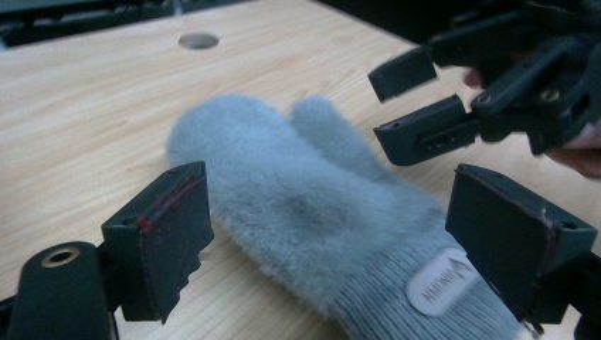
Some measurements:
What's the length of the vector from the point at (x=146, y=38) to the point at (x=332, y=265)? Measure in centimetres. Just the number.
38.1
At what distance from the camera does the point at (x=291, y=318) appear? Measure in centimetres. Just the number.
16.9
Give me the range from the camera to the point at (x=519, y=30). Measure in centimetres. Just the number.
15.9
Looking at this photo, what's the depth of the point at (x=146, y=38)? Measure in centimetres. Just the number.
38.2
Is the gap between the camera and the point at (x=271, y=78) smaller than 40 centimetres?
Yes.
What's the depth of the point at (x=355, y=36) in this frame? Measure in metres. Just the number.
0.452
